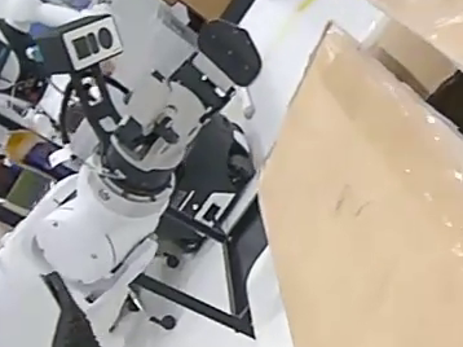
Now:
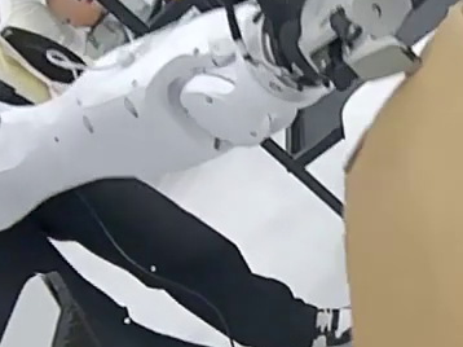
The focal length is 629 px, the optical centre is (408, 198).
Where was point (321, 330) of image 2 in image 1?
out of view
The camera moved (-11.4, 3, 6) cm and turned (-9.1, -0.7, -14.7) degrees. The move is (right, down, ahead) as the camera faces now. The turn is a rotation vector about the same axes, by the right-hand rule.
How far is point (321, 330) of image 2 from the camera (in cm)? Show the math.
Match in image 1: out of view, so can't triangulate
Depth by eye ≈ 137.9 cm
